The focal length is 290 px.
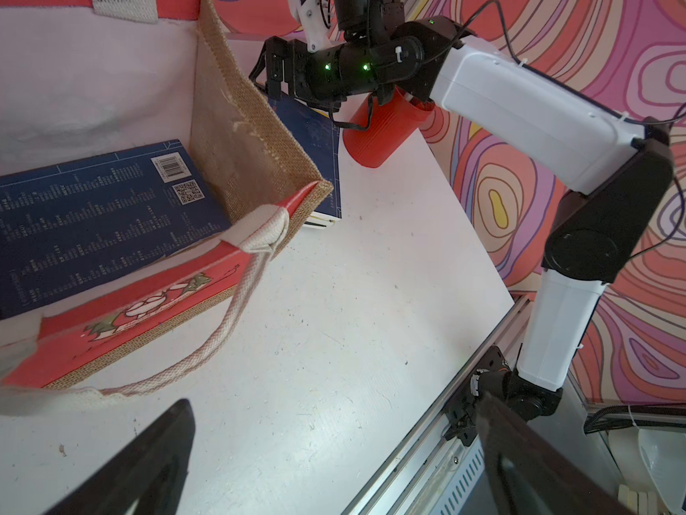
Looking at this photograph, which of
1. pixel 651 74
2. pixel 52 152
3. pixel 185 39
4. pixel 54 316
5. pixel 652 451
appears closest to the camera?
pixel 54 316

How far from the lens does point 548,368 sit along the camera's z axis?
40.7 centimetres

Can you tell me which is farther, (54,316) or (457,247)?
(457,247)

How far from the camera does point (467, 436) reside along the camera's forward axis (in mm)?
491

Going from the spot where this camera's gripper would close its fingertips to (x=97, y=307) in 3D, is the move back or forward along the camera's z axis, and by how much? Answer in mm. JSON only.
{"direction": "forward", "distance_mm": 41}

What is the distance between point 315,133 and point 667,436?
1065mm

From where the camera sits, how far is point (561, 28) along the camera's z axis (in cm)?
53.5

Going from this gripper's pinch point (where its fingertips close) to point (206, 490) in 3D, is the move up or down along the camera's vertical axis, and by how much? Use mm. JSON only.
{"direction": "down", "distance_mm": 183}

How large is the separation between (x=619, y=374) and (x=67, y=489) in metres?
0.94

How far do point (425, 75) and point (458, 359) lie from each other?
1.492 ft

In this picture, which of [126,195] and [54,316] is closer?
[54,316]

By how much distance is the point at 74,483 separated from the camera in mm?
258

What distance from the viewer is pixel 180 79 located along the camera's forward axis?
0.850ft

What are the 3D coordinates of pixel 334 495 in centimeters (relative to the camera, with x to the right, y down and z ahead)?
(-1.1, 28.2, 37.0)

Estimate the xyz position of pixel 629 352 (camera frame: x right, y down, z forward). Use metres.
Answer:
(0.600, 0.186, 0.627)

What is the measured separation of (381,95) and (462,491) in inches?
22.25

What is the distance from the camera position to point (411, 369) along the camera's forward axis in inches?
19.32

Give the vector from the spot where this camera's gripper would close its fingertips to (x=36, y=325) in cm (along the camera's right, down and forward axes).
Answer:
(-13.2, -2.1, 2.6)

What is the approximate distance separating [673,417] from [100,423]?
3.184 feet

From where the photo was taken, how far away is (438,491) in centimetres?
44.3

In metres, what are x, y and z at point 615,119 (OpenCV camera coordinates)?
(0.258, -0.122, 0.279)

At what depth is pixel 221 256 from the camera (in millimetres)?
165

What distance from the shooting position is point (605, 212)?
28.4 centimetres

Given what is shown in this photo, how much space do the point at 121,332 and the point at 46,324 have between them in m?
0.06

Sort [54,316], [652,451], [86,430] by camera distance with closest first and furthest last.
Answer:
[54,316]
[86,430]
[652,451]

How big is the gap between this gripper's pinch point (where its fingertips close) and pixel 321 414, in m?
0.33
